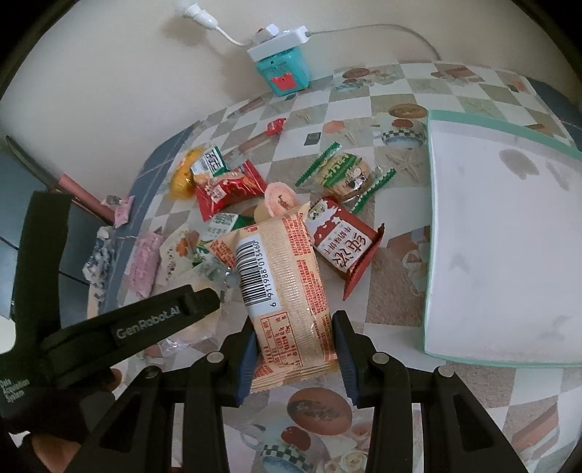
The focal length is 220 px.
What distance is the teal box seen at (284, 73) from the camera at? Answer in a sentence.
I'd say 30.3 centimeters.
Are the camera and the tall orange barcode packet seen at (284, 277) more than 5 centimeters apart?
Yep.
Camera-to-pixel (215, 138) range? Answer in a sentence.
It's roughly 39.4 centimeters from the lens.
Please compare pixel (381, 190) and pixel (278, 134) and say which is nearer to the camera. Tell me briefly.
Pixel (381, 190), I think.
What's the straight distance from the tall orange barcode packet seen at (284, 277) over to the teal box seen at (284, 73)? Answer in a sentence.
The distance is about 39.3 centimeters.
what is the distance from camera to pixel (287, 112) minus the distance to pixel (341, 434)
Answer in a sentence.
My estimate is 19.4 centimeters.
